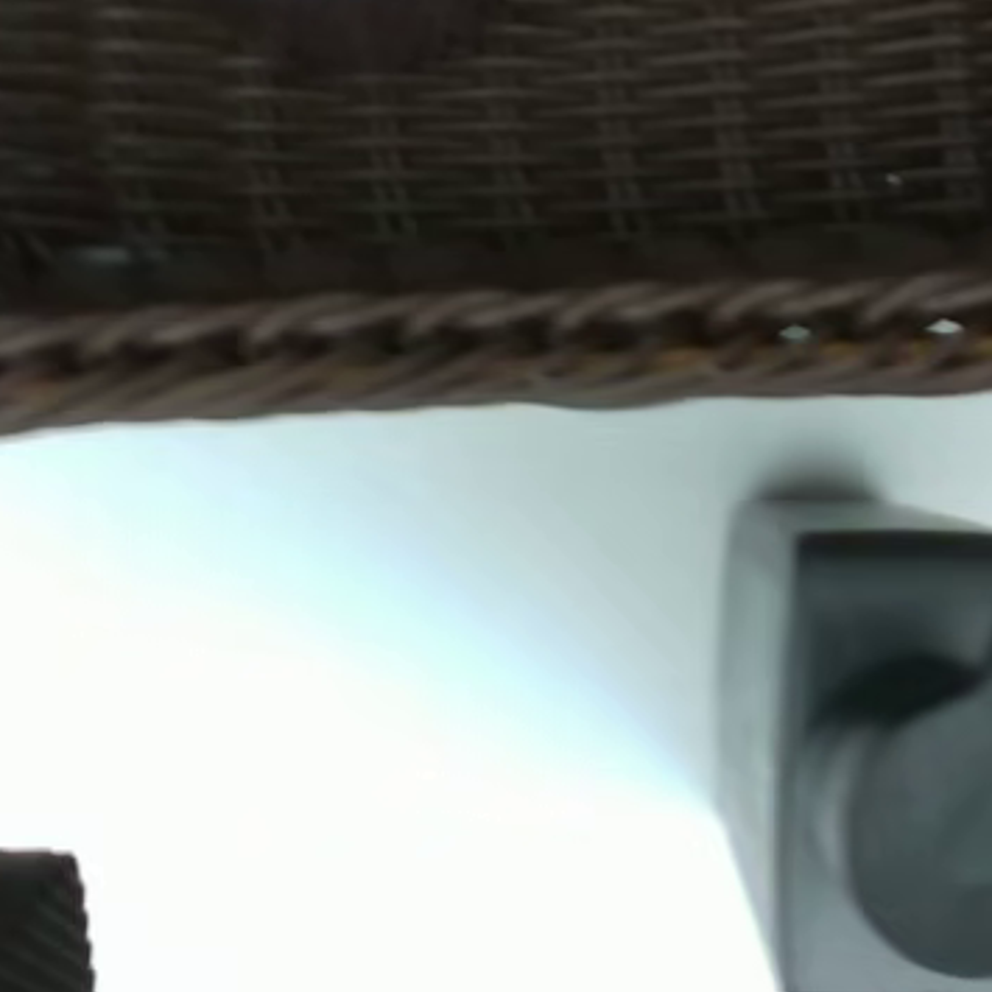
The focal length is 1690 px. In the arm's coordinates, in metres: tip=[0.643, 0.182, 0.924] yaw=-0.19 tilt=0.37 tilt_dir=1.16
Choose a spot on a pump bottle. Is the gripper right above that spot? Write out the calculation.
Pump bottle: pixel (920, 750)
Going straight down, the gripper lands at: (538, 587)
Offset right in the picture ≈ 0.035 m
Offset up in the picture ≈ -0.004 m
Picture right, in the arm's axes = (cos(yaw), sin(yaw)) = (cos(-0.19), sin(-0.19)) = (0.982, -0.189)
Picture up, in the arm's axes = (-sin(yaw), cos(yaw)) = (0.189, 0.982)
Move = offset right × picture right + offset up × picture up = 0.035 × (0.982, -0.189) + (-0.004) × (0.189, 0.982) = (0.034, -0.011) m
Goal = tip + move = (0.643, 0.182) + (0.034, -0.011) = (0.677, 0.171) m
Length of the move = √(0.034² + (-0.011)²) = 0.036 m
Lined up (within 0.02 m)? 0.036 ≥ 0.02, so no
